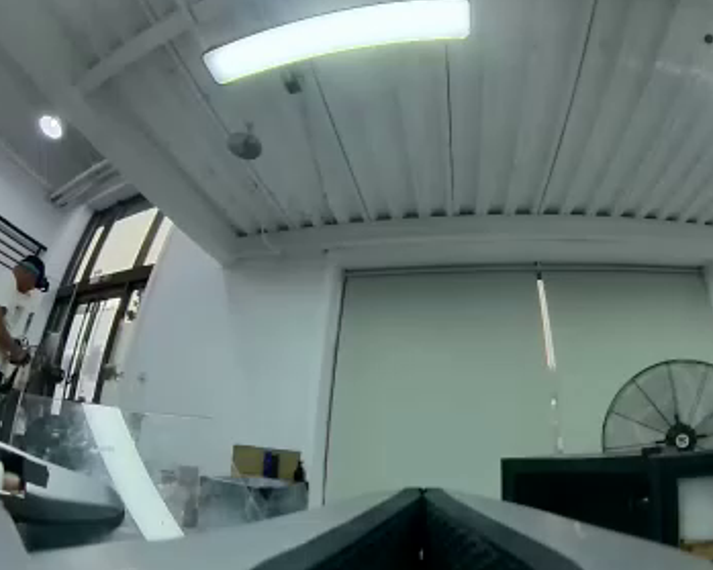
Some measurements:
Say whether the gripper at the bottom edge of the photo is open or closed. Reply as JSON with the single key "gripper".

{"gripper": "closed"}

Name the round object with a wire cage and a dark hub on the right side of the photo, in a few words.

a large caged fan

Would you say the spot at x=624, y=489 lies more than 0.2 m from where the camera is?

yes

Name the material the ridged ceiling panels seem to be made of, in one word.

metal

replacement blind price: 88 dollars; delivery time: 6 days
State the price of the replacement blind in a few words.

88 dollars

